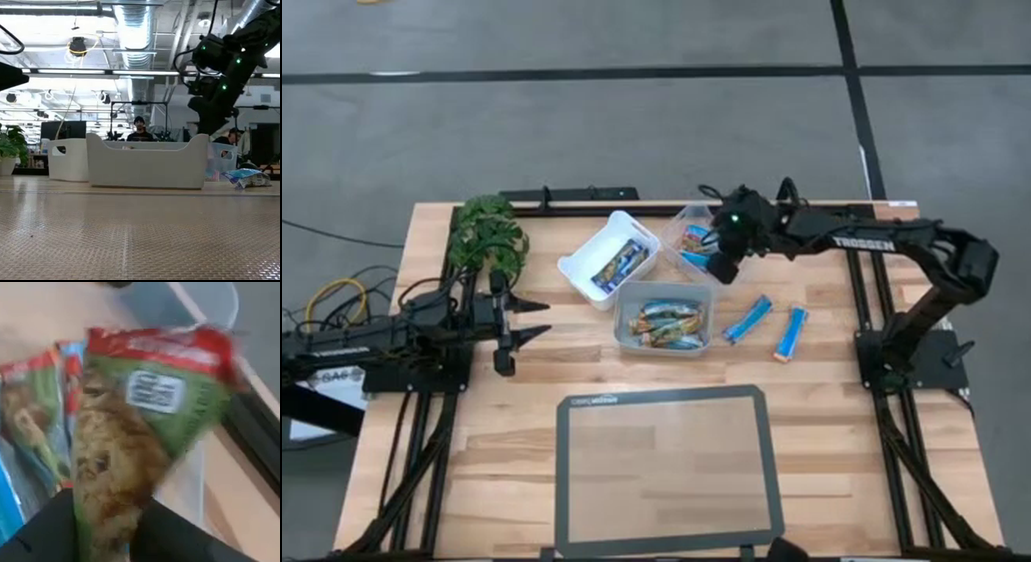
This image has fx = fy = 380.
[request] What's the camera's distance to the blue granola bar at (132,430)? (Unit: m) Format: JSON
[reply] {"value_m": 0.076}
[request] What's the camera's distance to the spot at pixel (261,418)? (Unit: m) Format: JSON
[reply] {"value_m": 0.242}
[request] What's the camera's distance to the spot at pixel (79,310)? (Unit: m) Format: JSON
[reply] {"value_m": 0.246}
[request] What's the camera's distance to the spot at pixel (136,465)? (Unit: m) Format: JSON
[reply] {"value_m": 0.076}
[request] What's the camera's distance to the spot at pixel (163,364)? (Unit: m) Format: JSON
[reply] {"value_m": 0.075}
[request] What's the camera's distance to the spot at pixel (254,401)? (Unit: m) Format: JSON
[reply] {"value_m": 0.243}
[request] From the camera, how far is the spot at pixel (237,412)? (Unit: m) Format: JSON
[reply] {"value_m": 0.241}
